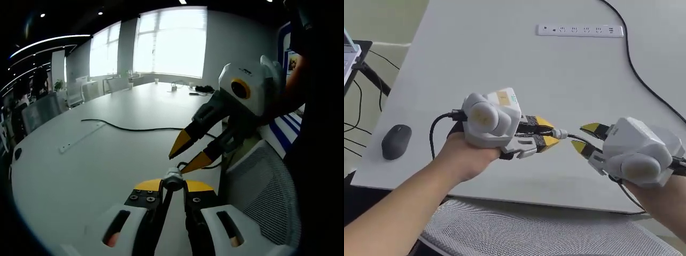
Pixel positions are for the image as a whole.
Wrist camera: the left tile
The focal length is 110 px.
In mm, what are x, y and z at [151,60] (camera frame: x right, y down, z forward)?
(-561, -1756, 2463)

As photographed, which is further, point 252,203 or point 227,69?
point 252,203

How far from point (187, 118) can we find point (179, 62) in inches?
84.53

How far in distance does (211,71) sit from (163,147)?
2170 mm

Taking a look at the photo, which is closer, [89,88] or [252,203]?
[252,203]

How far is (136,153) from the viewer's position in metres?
0.378

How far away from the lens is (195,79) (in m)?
2.216

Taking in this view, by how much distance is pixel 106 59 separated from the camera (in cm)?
289.4

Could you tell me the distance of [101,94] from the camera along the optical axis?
10.169 feet

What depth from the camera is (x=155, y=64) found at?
97.07 inches

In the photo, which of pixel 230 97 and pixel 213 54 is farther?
pixel 213 54

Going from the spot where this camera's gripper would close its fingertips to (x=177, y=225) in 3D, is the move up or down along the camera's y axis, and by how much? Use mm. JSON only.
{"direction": "down", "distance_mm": 153}

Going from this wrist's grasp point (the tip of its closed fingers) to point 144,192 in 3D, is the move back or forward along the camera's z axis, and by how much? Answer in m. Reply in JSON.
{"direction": "back", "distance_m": 0.033}

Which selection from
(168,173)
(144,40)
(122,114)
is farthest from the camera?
(144,40)

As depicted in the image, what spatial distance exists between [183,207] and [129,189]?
0.478ft

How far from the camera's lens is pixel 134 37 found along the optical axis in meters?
2.237

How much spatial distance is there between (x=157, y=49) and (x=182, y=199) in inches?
116.93

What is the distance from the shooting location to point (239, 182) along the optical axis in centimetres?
25.7

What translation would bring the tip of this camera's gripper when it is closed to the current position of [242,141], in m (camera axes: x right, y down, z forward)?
(0.097, -0.041, 0.026)

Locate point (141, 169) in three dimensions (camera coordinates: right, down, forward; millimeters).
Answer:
(-96, 122, 320)

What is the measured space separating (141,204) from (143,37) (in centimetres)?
340.0

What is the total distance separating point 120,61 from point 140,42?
0.881 meters

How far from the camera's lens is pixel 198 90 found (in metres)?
1.528

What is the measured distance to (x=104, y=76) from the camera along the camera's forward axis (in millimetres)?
3135

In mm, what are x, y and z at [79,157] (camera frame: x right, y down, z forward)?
(-348, 106, 307)

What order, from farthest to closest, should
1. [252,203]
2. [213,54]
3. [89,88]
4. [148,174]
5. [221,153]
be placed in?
[89,88] > [213,54] > [148,174] > [252,203] > [221,153]

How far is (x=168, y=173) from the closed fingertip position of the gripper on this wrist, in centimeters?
1.3
